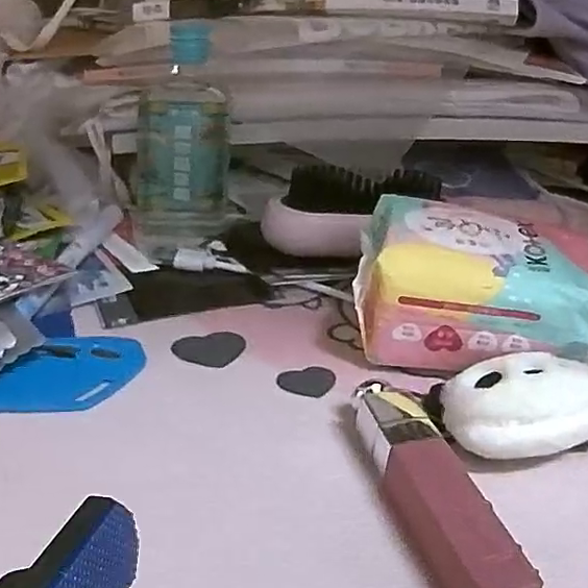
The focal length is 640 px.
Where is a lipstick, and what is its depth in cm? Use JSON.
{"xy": [481, 572], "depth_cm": 14.9}
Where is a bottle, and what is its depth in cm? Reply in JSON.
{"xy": [185, 112], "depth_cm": 31.0}
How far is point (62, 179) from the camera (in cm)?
34.2
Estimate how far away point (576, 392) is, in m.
0.20
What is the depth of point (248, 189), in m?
0.35
